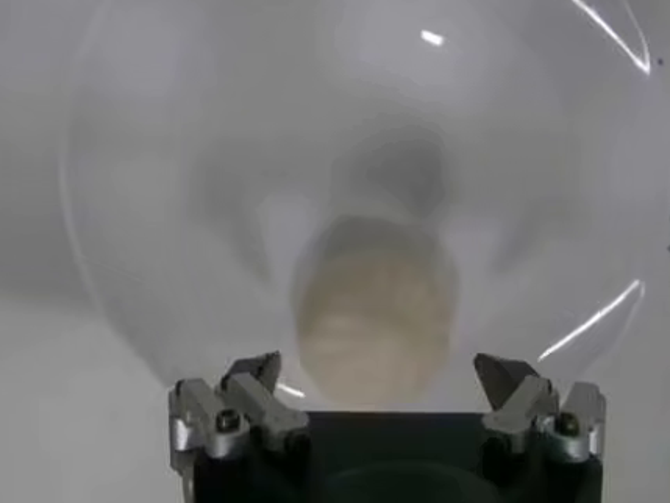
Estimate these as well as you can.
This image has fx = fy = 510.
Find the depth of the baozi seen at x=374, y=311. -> 27 cm, roughly.
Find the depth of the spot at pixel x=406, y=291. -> 28 cm, roughly.
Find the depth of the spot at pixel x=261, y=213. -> 28 cm, roughly.
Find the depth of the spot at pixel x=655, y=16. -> 30 cm, roughly.
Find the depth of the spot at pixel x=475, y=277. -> 29 cm, roughly.
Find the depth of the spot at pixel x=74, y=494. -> 27 cm, roughly.
